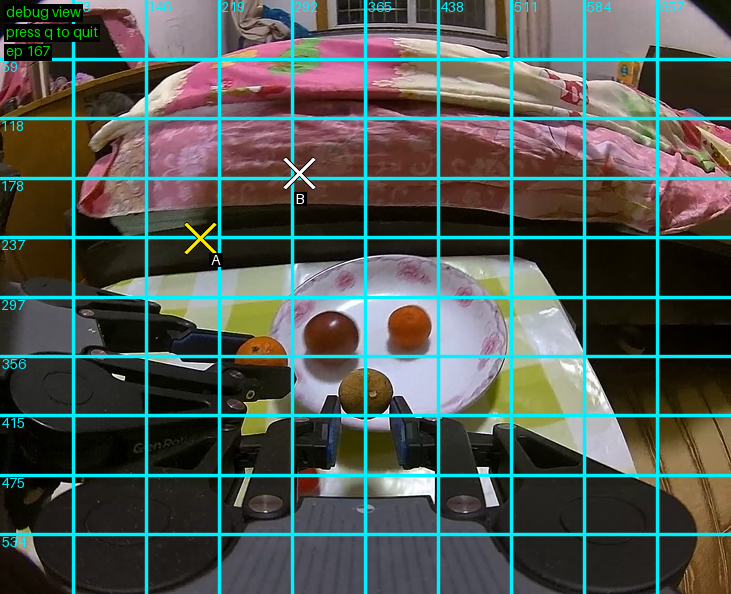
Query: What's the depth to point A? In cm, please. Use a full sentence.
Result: The z-distance from the camera to point A is 35 cm.
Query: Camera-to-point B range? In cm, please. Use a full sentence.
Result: Looking through the camera, point B is about 32 cm away.
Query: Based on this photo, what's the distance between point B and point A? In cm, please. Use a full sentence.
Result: The direct distance between point B and point A works out to 14 cm.
